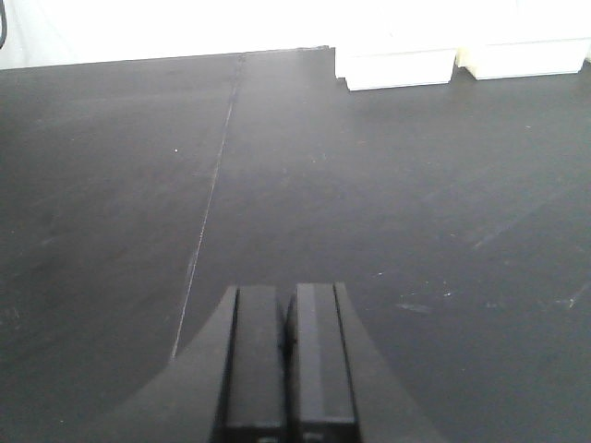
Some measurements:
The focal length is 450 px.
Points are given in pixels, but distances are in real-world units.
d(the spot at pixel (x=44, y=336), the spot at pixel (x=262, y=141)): 0.28 m
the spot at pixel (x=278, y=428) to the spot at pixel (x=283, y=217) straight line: 0.31 m
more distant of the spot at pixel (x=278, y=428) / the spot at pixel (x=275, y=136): The spot at pixel (x=275, y=136)
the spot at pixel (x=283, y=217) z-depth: 0.38 m
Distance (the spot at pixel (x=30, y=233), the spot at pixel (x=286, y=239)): 0.22 m
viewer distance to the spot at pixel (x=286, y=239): 0.36 m
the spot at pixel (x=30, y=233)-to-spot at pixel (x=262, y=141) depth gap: 0.11 m
